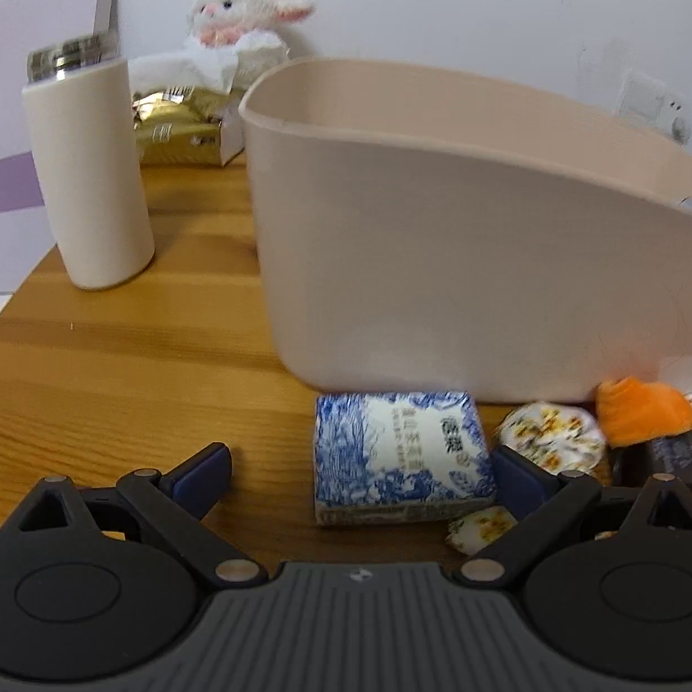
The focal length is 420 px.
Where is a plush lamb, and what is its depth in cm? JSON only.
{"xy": [238, 17], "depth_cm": 33.1}
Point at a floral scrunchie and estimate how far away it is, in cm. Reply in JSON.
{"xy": [548, 439], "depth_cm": 15.0}
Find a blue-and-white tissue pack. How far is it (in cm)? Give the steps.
Pixel: (399, 455)
Edge pixels: (313, 460), (488, 456)
Size in pixels = √((488 − 313)² + (460 − 456)²) = 175 px
Real size ≈ 6.0 cm
Depth = focal length × real size ÷ size in pixels = 420 × 6.0 ÷ 175 = 14.4 cm
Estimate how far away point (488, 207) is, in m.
0.099
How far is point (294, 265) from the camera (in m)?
0.122
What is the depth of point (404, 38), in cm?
43.8
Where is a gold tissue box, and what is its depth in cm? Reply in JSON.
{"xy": [182, 129], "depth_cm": 32.2}
